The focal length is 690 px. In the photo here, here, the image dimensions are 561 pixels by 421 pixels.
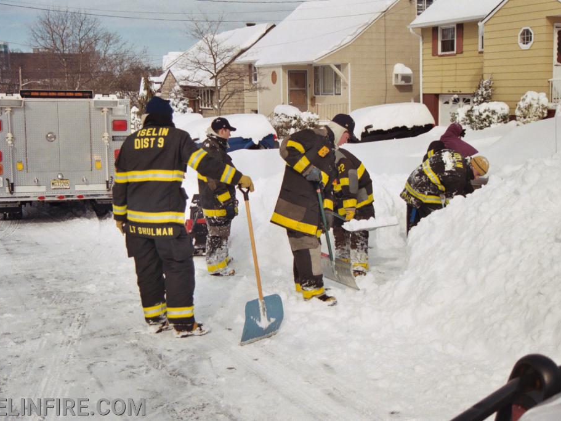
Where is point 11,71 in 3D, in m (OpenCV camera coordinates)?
(-30.43, -15.67, 78.60)

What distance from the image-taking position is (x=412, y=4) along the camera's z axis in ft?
111

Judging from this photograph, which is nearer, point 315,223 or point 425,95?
point 315,223

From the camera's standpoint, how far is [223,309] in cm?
697

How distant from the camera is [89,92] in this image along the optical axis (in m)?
12.4

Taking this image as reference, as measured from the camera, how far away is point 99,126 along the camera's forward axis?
40.8ft

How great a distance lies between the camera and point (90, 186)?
491 inches

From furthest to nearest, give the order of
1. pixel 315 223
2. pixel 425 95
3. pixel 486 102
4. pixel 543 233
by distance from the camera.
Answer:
pixel 425 95, pixel 486 102, pixel 315 223, pixel 543 233

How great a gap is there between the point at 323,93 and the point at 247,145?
55.4 ft

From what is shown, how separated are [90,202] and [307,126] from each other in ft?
45.3

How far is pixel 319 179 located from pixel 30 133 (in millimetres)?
7095

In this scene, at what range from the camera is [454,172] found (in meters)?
8.36

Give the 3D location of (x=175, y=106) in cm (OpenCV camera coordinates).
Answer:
(-681, -669, 4488)

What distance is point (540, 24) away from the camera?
71.6 feet

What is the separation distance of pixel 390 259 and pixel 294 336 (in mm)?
3486

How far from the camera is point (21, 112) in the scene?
1208 centimetres

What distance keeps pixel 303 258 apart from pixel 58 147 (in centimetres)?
692

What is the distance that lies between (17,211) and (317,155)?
7.64 meters

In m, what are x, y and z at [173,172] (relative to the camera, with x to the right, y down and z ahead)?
(-0.93, -0.33, 6.03)

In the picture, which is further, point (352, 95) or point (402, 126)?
point (352, 95)

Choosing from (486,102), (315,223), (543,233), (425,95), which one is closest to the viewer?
(543,233)

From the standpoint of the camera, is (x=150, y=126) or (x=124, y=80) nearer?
(x=150, y=126)

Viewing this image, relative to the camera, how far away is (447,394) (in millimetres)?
4693
